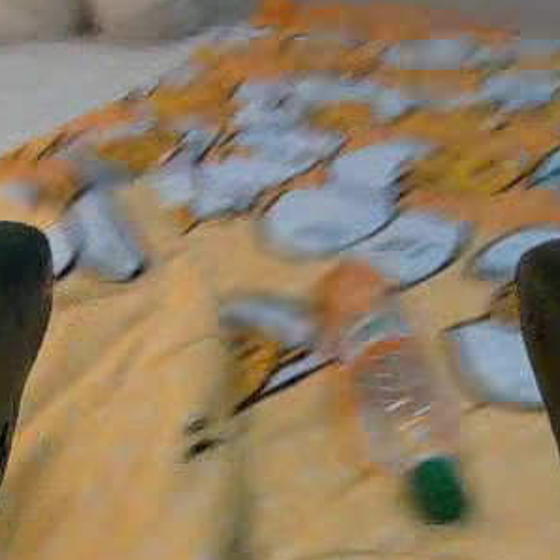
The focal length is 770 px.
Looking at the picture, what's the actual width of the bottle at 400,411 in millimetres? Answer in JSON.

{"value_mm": 55}

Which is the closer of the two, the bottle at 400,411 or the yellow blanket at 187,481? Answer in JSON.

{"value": "yellow blanket"}

